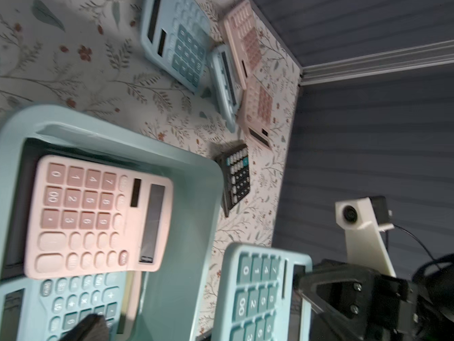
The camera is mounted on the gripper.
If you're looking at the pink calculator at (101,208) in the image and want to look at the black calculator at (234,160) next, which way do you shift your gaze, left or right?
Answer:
Right.
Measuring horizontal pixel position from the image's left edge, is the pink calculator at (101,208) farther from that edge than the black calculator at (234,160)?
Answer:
No.
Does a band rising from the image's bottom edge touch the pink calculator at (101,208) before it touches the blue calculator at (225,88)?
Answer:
Yes.
